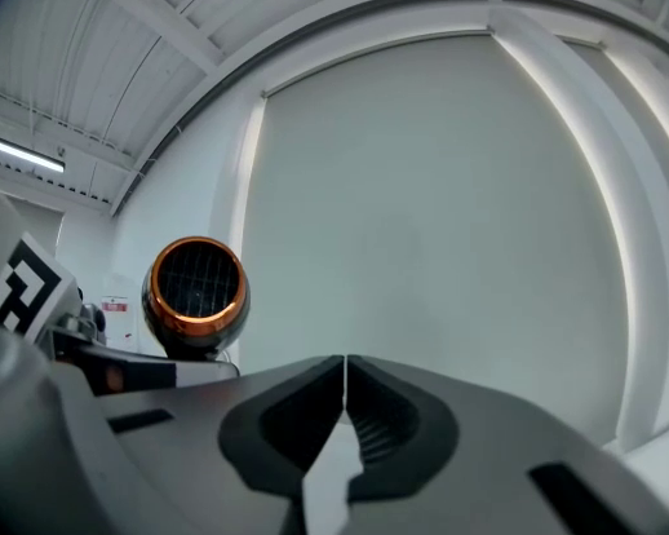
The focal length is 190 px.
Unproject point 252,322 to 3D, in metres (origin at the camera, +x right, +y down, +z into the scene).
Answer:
(-0.334, 0.225, 0.761)

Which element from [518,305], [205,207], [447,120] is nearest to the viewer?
[518,305]

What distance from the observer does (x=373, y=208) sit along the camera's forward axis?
61.8 cm

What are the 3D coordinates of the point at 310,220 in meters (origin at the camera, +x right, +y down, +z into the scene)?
(-0.090, -0.174, 0.710)

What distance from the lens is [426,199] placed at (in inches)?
21.71

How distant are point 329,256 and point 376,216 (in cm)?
20.5

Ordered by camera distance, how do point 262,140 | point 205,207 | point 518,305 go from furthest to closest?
point 262,140, point 205,207, point 518,305

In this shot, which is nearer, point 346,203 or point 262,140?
point 346,203

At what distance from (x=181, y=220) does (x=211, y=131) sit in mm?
581

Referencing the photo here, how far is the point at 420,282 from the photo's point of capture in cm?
53.2

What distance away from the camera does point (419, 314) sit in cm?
52.2

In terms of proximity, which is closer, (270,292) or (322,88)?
(270,292)

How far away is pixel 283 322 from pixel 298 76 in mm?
1376

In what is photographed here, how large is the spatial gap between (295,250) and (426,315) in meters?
0.501

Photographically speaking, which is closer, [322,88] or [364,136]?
[364,136]

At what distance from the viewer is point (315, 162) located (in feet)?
2.447

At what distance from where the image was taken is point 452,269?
0.499 metres

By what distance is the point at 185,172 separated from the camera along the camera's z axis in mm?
970

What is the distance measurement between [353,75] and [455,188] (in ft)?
2.772

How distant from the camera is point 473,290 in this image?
46.9cm

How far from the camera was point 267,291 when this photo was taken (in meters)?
0.747

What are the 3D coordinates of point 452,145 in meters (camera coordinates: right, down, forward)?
(0.404, -0.420, 0.532)

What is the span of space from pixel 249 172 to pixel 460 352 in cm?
117.0
